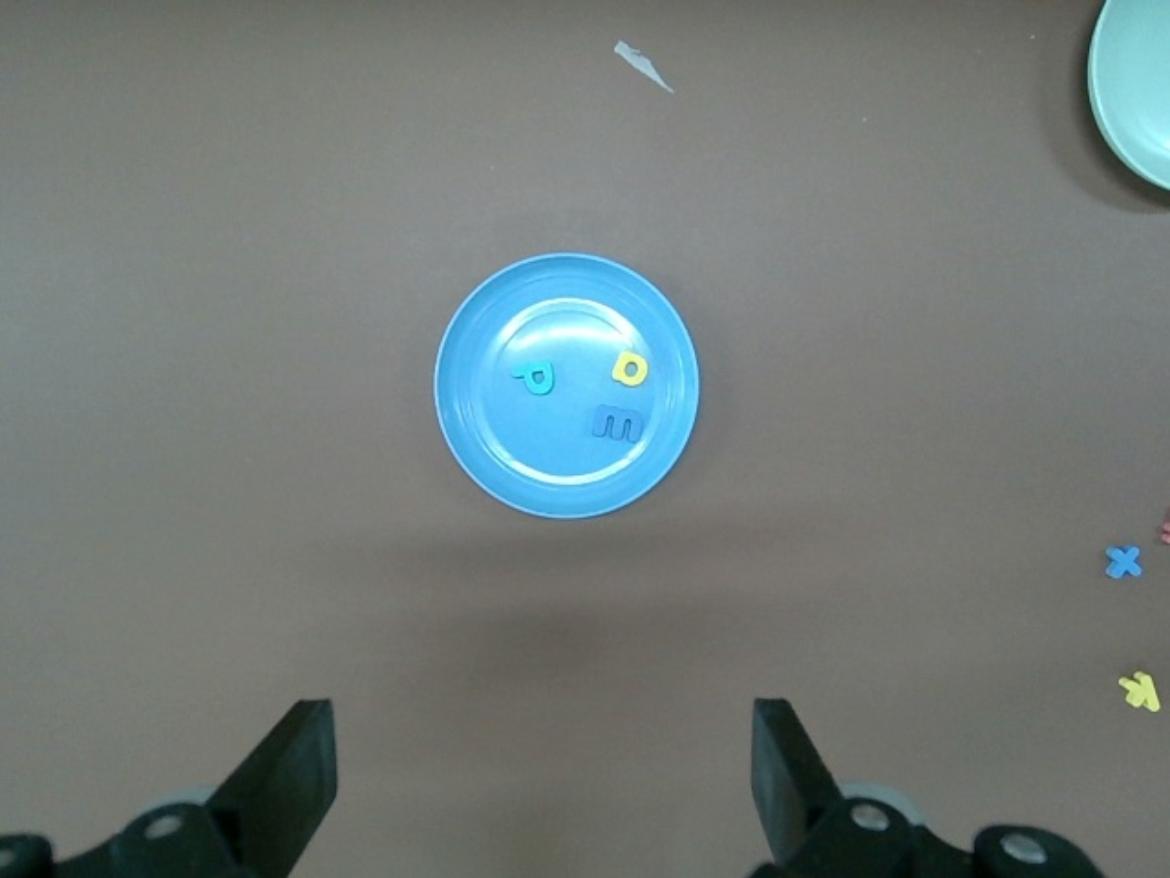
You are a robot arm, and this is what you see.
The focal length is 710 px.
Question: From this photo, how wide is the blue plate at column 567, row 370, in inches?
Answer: about 7.8 inches

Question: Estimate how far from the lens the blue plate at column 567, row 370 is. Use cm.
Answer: about 54.7 centimetres

